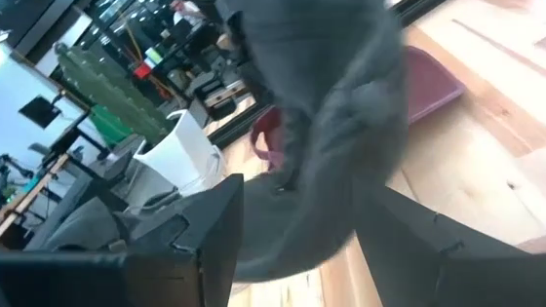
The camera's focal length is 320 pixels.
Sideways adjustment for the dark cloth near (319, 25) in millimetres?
right by 17
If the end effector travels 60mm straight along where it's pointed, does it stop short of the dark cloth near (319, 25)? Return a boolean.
true
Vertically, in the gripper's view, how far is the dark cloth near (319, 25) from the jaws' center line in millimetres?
up by 52
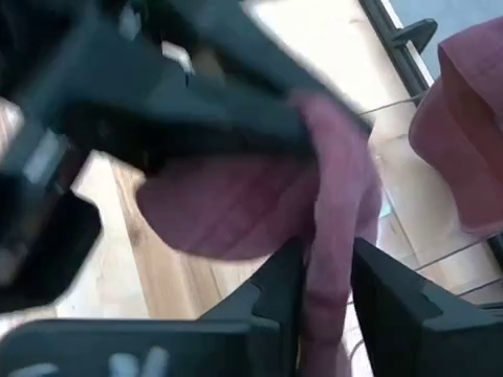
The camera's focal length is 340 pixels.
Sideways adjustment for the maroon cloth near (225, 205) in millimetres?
left by 34
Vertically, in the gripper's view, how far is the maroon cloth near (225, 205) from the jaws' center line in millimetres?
up by 9
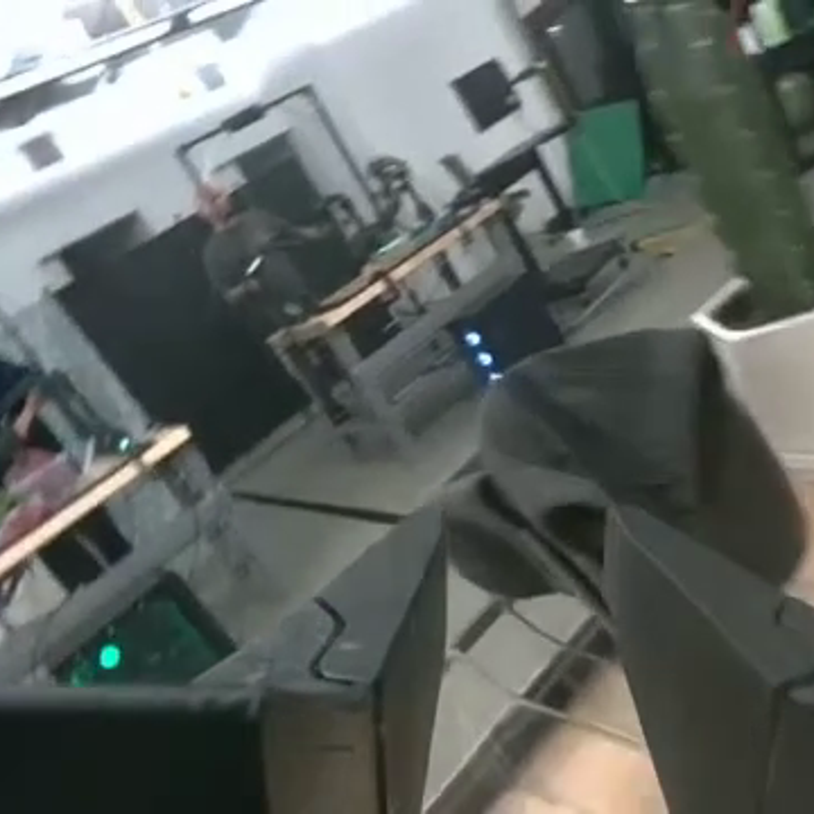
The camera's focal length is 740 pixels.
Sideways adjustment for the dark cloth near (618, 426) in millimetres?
right by 87
